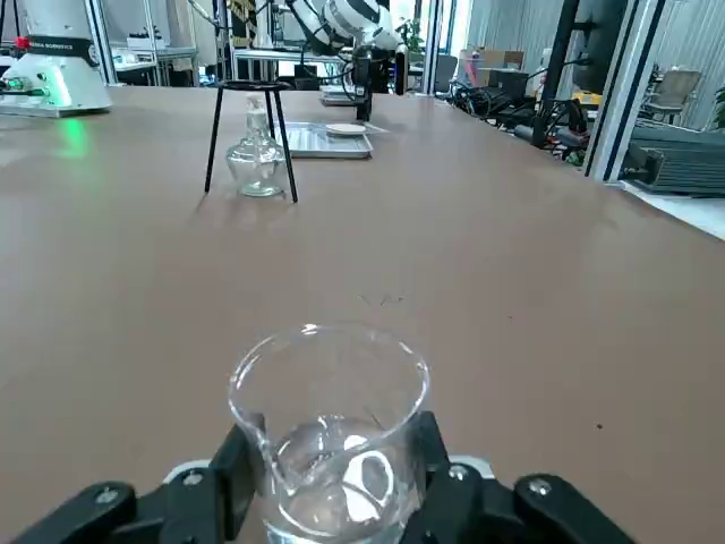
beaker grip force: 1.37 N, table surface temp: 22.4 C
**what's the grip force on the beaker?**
The grip force on the beaker is 1.37 N.

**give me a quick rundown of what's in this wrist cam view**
A black gripper is holding a clear glass beaker over a brown tabletop. Further back on the table there's a black tripod stand with a clear glass flask by it, a metal tray and white robot arm hardware. Behind that is a cluttered lab area with metal framing, cables and a chair on the right.

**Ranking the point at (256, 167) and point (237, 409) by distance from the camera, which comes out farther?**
Of the point at (256, 167) and point (237, 409), the one sitting further away is the point at (256, 167).

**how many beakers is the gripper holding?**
The gripper is holding one beaker.

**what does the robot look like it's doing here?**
It looks like it's handling lab glassware, holding a clear beaker in its gripper above the table.

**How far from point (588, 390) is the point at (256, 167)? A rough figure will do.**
The direct distance between the point at (256, 167) and point (588, 390) works out to 16 inches.

